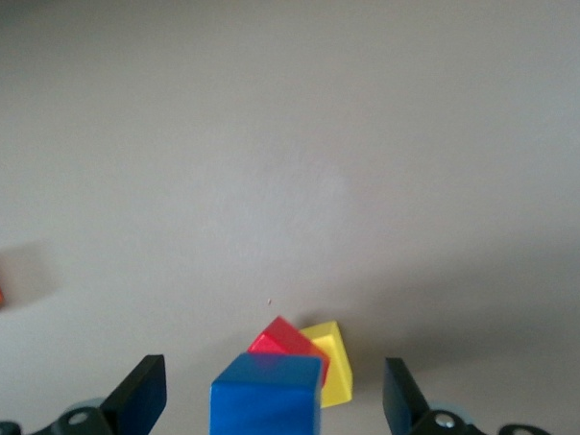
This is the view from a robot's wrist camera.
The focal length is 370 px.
<question>Estimate how much forward motion is left before the fingertips draw even with the red block at x=282, y=342. (in inches) Leave out the unit.</question>
<answer>2.6</answer>
<question>How do I reposition the tool tip sideways and up or down so it's aimed at the blue block at x=267, y=408? (in inches)</question>
<answer>left: 0.2, down: 0.4</answer>
<question>Still short of the yellow block at x=334, y=363 after the jaws advance 7 inches straight ahead?</question>
<answer>Nope.</answer>
<question>how far is the yellow block at x=334, y=363 off the gripper centerline, left or right? (in inches)</question>
<answer>right: 1.4</answer>
<question>How far is the blue block at x=267, y=408 from where the picture was taken? (in inches) Leave out the unit.</question>
<answer>6.0</answer>
